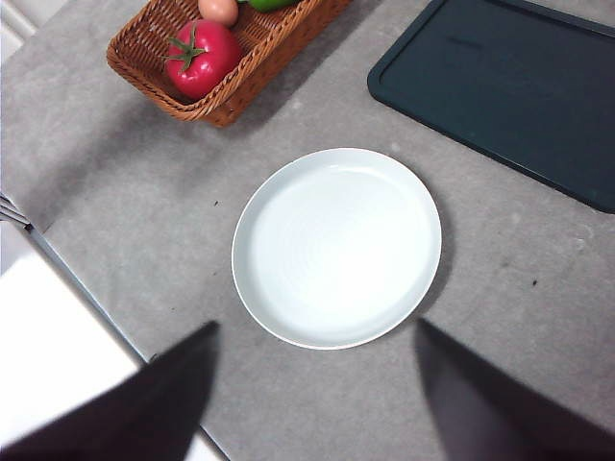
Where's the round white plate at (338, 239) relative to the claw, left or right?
Right.
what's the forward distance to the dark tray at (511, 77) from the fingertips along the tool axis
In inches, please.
12.6 in.
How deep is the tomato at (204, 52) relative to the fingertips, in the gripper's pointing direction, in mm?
384 mm.
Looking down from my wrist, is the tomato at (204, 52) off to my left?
Yes.
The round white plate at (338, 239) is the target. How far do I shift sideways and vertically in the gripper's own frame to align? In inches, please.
Right by 0.8 in, then down by 3.0 in.
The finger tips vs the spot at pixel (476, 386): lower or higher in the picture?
Higher.
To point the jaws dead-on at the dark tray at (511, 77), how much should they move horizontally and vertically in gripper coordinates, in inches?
Right by 7.1 in, then up by 2.3 in.
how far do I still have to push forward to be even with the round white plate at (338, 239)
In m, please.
0.253 m.
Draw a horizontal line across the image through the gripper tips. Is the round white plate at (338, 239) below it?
No.
